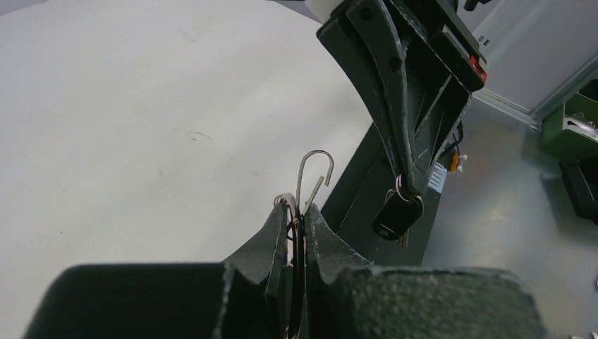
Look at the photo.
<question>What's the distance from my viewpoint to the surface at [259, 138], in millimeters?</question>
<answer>524 millimeters</answer>
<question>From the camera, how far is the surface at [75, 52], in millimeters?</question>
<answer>553 millimeters</answer>
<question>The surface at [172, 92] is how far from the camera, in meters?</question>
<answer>0.546 meters</answer>
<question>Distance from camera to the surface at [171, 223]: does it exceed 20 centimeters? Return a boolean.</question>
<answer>True</answer>
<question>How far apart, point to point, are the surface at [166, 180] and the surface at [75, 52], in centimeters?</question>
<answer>33.6 centimeters</answer>
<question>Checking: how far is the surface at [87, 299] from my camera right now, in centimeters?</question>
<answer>3.1 centimeters</answer>
